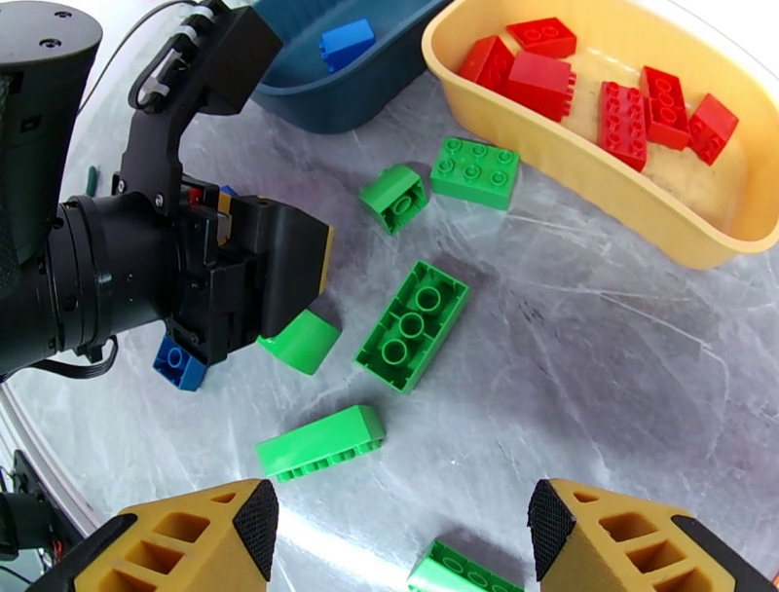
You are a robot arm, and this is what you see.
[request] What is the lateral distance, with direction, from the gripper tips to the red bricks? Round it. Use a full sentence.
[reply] Seen from the wrist camera, the red bricks is offset from the fingertips by 15 cm to the right.
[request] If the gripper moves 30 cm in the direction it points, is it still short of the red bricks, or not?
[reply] No.
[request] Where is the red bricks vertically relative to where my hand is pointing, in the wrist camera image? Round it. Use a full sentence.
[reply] For the arm to point straight at the red bricks, its up/down shift in the gripper's own frame is 11 cm up.
